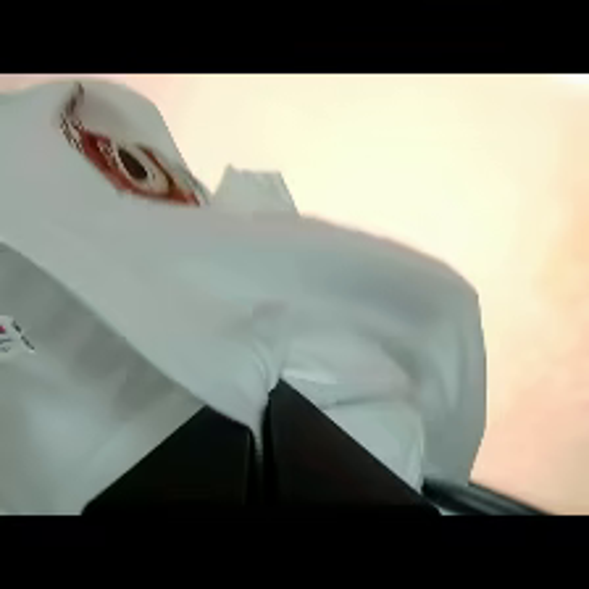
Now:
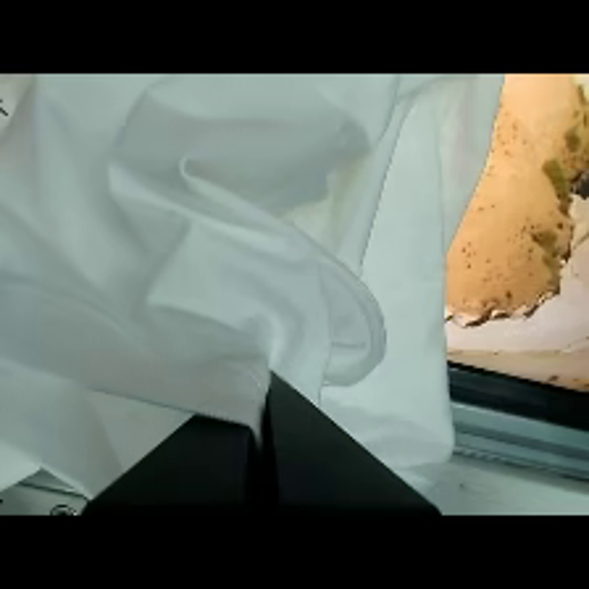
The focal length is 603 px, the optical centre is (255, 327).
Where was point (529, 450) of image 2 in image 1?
out of view
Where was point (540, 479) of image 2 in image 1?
out of view
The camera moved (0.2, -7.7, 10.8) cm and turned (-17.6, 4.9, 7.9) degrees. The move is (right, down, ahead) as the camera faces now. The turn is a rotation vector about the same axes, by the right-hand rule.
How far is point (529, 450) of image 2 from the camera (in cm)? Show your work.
In image 1: out of view, so can't triangulate
Estimated depth: about 41.8 cm
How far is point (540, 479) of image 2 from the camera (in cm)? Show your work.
In image 1: out of view, so can't triangulate
Estimated depth: about 42.5 cm
